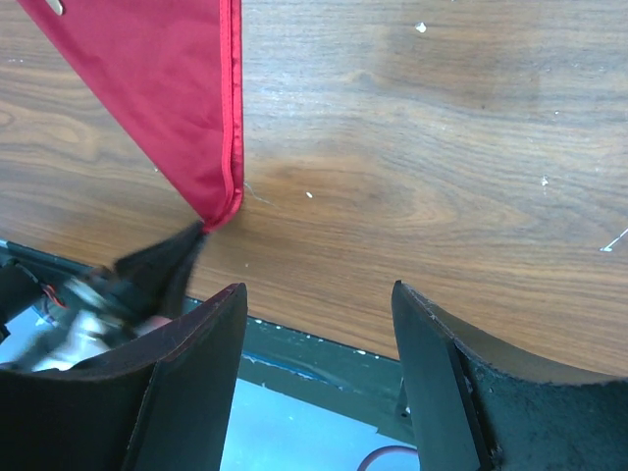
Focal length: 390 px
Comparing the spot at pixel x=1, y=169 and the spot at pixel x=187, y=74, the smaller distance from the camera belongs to the spot at pixel x=187, y=74.
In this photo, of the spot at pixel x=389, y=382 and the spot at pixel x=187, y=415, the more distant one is the spot at pixel x=389, y=382.
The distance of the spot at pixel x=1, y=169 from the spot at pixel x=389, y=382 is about 0.492 m.
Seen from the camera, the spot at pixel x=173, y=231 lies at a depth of 0.390 m.
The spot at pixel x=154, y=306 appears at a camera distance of 0.260 m.
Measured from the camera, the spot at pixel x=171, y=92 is 0.301 m away.
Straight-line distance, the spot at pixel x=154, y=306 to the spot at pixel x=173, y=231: 0.146 m.
